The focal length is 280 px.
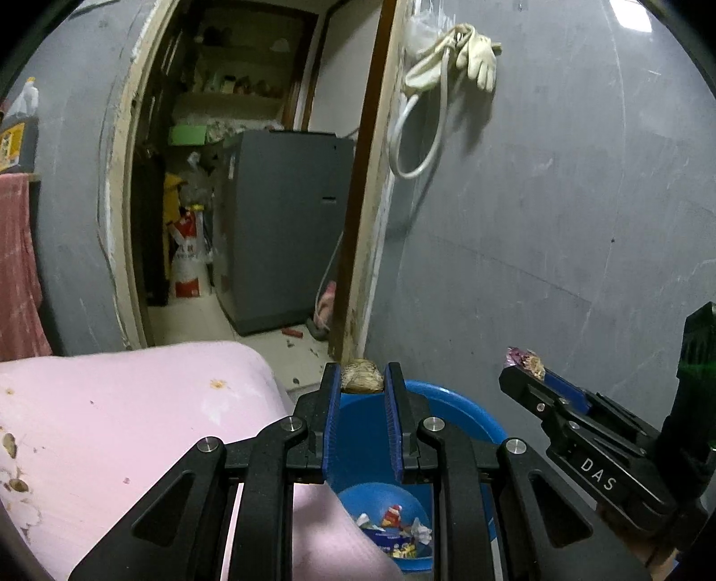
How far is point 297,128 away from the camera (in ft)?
5.107

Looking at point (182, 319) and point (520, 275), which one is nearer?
point (520, 275)

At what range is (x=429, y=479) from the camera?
0.065 m

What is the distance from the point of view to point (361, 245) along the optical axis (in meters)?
0.853

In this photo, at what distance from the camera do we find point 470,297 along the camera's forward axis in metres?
0.699

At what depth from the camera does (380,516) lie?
398 mm

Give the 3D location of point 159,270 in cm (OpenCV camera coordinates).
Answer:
(-105.4, -16.3, 116.6)

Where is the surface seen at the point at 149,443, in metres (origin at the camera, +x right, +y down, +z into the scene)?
(-0.152, 0.103, 0.134)

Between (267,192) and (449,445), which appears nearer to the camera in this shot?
(449,445)

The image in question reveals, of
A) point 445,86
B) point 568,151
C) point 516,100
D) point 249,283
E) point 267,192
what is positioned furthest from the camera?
point 249,283

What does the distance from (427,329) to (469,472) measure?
2.671 feet

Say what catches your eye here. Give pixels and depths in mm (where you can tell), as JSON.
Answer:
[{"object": "pink cloth", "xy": [134, 415]}, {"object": "small brown scrap", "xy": [361, 382], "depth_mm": 112}]

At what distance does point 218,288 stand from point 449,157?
1.240 metres

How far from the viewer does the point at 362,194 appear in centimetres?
81.2

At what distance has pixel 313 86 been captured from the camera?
1.378 metres

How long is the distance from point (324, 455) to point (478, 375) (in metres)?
0.731

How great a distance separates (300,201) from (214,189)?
58.4 cm

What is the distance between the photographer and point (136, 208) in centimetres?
50.0
